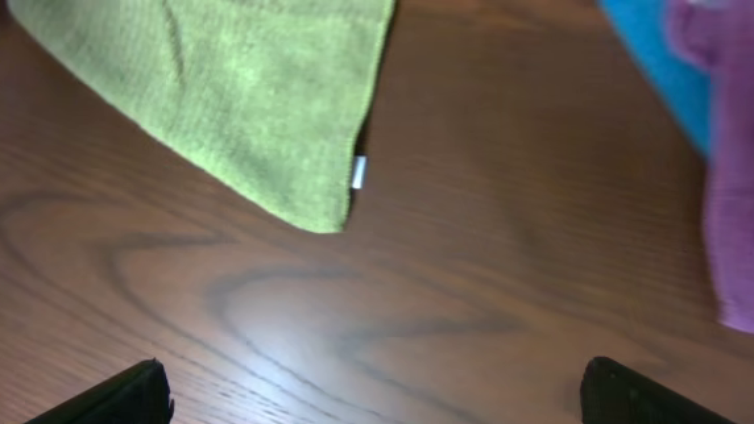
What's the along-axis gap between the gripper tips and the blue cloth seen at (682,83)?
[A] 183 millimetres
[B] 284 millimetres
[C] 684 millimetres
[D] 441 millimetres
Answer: A
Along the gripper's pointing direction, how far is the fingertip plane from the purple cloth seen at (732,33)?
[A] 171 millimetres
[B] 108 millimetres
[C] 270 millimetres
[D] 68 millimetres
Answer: A
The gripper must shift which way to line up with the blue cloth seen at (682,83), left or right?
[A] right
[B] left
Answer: A
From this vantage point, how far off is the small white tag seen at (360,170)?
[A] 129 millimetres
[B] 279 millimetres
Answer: B
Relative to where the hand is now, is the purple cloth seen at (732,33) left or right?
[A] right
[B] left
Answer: A
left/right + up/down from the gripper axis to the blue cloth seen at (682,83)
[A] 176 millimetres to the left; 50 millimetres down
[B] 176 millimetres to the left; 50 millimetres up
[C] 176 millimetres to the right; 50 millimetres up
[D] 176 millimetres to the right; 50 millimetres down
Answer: C
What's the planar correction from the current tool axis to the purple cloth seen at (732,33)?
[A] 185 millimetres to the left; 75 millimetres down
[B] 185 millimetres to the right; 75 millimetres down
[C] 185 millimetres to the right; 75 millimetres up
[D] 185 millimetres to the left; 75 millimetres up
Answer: C
